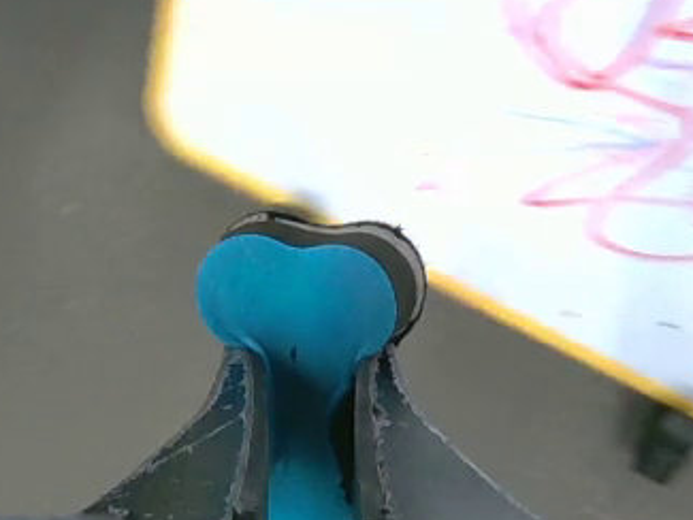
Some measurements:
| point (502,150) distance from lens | 26 cm |
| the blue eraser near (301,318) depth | 13 cm |
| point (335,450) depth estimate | 10 cm |
